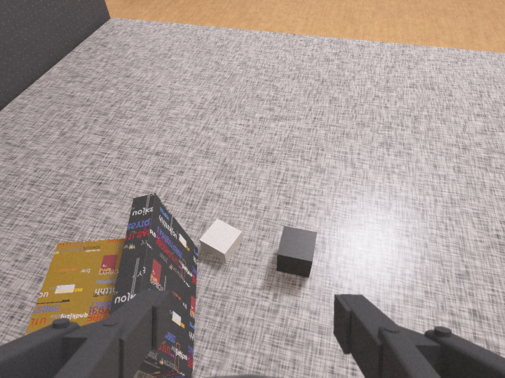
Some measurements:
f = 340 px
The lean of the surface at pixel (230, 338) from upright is 90°.
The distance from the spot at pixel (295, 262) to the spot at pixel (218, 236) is 10.1 cm.
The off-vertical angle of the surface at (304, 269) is 0°.
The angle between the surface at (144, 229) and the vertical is 76°.
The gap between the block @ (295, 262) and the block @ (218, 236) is 5.1 cm.
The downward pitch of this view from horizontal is 49°.
